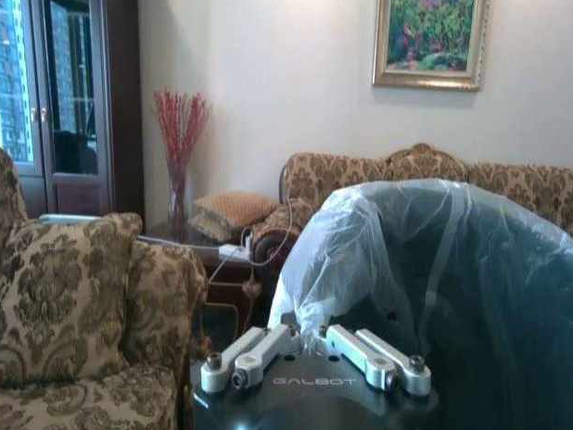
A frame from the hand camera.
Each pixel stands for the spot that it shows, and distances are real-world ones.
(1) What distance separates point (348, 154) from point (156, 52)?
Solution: 1.59 metres
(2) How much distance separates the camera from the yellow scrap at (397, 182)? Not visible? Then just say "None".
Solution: None
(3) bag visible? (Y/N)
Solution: Y
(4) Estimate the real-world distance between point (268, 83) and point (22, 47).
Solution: 1.61 metres
